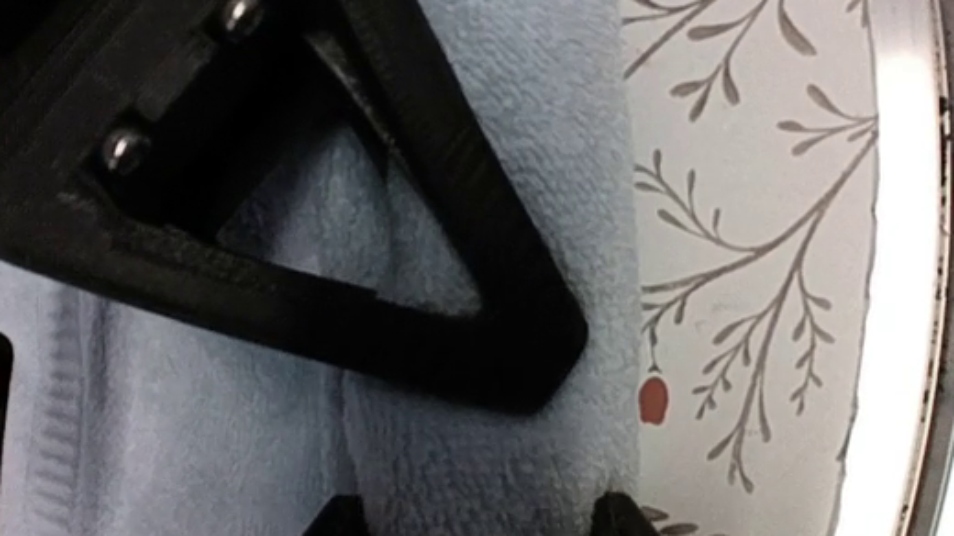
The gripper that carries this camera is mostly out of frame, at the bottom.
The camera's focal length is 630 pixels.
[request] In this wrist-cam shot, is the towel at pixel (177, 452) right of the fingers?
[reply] nope
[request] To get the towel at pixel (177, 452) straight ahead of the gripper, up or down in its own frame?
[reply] down
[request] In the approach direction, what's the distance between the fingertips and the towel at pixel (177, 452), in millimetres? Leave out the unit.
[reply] 28
